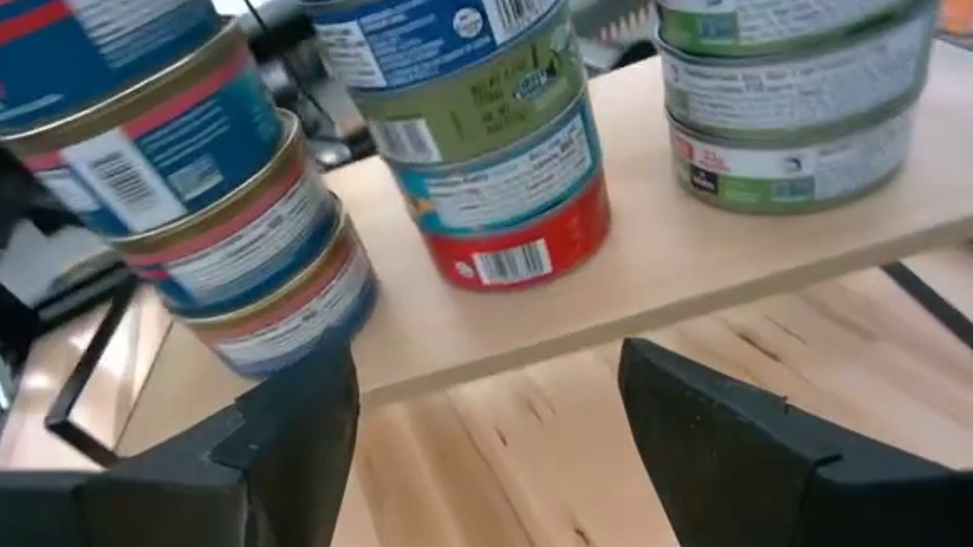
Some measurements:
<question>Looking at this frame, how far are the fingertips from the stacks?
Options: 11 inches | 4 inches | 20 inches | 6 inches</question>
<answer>4 inches</answer>
